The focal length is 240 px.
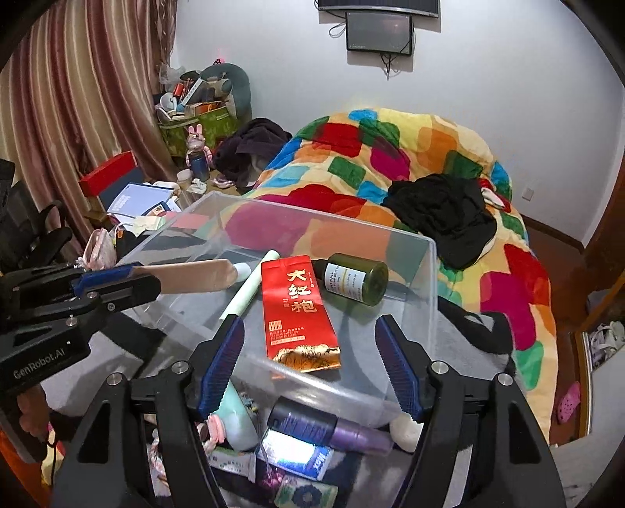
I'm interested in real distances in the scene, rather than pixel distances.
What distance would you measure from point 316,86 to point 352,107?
285mm

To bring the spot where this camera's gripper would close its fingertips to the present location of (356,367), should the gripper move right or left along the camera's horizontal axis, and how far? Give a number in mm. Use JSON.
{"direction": "right", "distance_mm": 40}

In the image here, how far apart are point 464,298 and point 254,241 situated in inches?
15.60

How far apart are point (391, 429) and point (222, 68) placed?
2.08 m

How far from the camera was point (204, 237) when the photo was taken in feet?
0.91

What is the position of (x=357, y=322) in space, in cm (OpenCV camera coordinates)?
(4.8, 6.0, 22.3)

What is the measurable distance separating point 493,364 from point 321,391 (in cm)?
18.6

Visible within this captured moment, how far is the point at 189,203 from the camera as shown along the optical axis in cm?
84.7

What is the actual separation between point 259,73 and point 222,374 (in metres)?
1.92

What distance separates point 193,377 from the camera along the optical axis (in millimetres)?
70

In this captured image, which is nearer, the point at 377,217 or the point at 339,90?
the point at 377,217

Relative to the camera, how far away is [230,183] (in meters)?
0.96

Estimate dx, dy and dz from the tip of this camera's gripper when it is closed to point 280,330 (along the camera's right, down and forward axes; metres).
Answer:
(-0.022, 0.019, 0.056)

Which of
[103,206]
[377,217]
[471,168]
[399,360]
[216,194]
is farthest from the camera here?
[103,206]

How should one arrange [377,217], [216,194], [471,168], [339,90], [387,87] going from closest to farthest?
[216,194] → [377,217] → [471,168] → [387,87] → [339,90]

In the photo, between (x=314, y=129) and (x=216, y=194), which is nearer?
(x=216, y=194)

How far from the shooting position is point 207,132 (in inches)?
54.43

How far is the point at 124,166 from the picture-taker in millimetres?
809

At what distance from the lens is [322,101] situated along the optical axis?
1402 millimetres

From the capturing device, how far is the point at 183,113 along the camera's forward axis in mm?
1360

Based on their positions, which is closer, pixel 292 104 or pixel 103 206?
pixel 103 206

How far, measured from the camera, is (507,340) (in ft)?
0.61

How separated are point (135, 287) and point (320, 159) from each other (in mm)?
631

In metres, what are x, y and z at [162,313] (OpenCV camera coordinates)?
(-0.102, 0.038, 0.145)

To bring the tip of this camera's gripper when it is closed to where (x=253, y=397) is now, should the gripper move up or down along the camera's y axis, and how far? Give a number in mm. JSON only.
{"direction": "down", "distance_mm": 73}

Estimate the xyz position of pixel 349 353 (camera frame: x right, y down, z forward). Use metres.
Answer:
(0.037, 0.082, 0.198)

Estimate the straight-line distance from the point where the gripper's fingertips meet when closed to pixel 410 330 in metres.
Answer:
0.10
